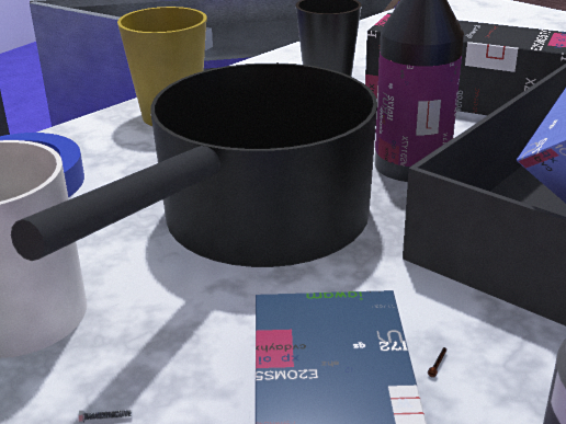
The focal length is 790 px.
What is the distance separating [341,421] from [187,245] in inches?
9.44

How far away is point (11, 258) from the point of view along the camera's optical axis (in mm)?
459

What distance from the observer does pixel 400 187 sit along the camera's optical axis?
2.202 feet

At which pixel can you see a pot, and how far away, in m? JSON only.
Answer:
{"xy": [239, 184], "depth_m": 0.537}

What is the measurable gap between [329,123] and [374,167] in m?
0.066

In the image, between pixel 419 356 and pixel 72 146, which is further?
pixel 72 146

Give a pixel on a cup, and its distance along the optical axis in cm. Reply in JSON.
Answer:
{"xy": [161, 49], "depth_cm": 73.4}

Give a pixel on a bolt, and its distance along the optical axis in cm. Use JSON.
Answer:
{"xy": [103, 414], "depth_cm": 44.2}

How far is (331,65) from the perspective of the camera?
0.808m

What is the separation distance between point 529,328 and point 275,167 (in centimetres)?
19.5

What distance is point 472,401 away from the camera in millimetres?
451

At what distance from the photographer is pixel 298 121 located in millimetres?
685

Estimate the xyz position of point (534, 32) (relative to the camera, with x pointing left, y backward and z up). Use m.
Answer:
(-0.253, -0.793, 0.181)

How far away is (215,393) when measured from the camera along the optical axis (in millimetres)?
461

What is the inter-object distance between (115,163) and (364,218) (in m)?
0.247

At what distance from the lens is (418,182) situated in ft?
1.770

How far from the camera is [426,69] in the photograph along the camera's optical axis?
62.7 centimetres

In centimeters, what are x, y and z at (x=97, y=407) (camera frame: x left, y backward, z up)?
(10.7, -45.3, -11.2)

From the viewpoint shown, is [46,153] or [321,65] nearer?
[46,153]
